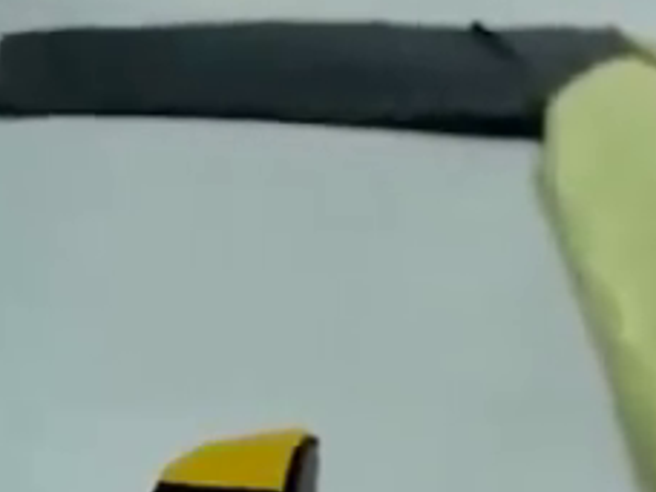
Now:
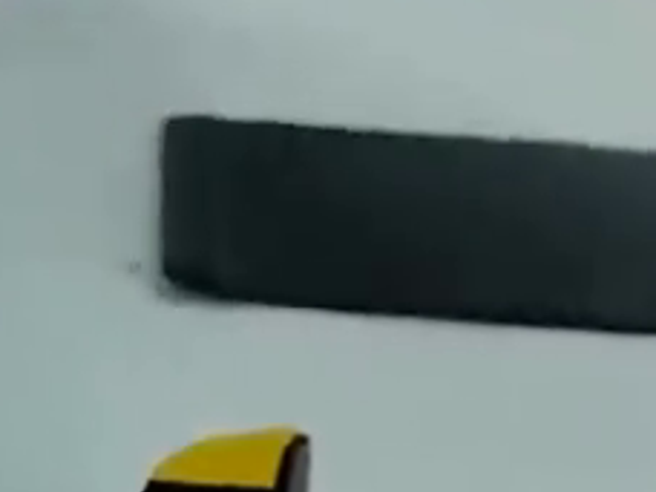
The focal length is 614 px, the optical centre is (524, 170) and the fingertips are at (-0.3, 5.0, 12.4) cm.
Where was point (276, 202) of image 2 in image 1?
[67, 68]
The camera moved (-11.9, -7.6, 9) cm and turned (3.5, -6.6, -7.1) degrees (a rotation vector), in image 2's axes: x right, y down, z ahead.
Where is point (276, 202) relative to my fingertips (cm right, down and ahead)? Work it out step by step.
Match in image 1: (67, 68)
Lens distortion: too large to triangulate
Depth by eye ≈ 19.9 cm
Right of the camera ≈ -8.5 cm
Down from the camera ≈ 1.1 cm
From the fingertips = (right, down, depth) - fingertips = (-8.5, 1.1, 19.9) - (-0.3, 5.0, 12.4) = (-8.2, -3.9, 7.5) cm
Between the fingers? no
